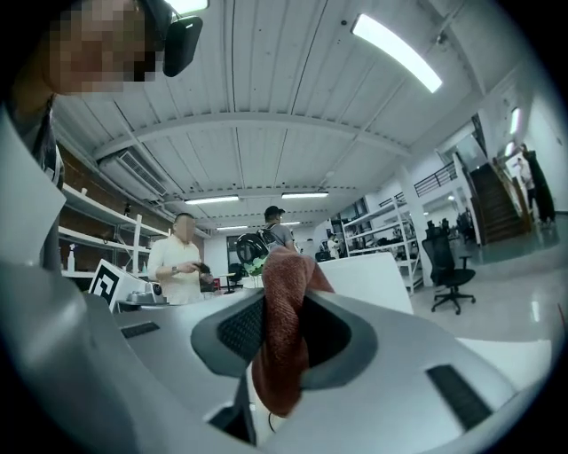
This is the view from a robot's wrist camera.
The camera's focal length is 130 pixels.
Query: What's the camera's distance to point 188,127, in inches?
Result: approx. 48.2 in
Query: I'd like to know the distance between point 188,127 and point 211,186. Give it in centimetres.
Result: approx. 183.8 cm
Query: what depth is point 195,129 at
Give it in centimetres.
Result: approx. 129.9 cm
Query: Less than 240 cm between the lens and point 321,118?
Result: yes
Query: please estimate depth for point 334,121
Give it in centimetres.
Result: approx. 165.7 cm
